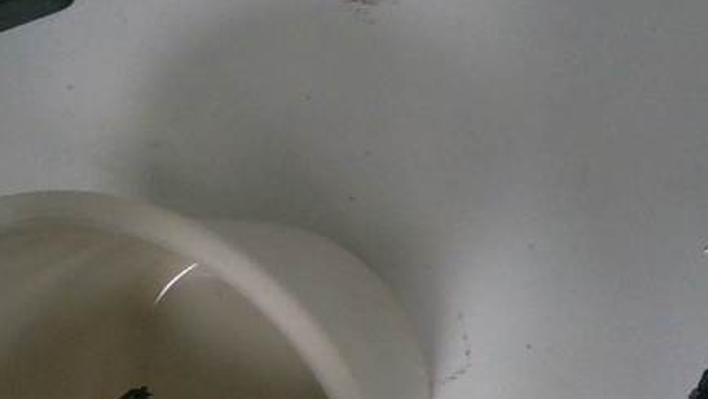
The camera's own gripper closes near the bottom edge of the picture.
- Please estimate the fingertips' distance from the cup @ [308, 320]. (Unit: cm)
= 2.6
